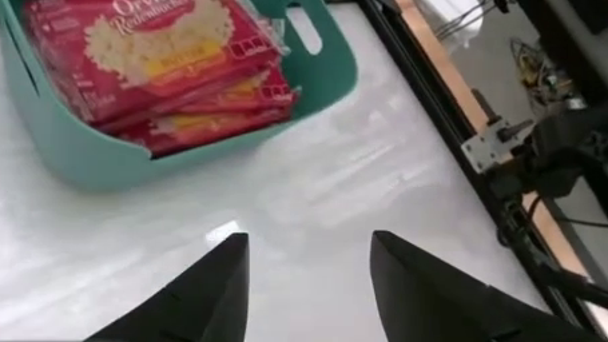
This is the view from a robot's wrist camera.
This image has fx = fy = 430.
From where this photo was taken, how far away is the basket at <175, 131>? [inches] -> 12.7 inches.
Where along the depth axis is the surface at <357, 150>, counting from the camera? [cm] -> 54.6 centimetres.
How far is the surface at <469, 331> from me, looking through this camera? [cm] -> 6.3 centimetres.
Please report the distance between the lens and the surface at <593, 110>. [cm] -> 56.8 centimetres.
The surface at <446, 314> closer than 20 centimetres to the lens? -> Yes.
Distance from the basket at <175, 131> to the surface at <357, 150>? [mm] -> 277 millimetres.
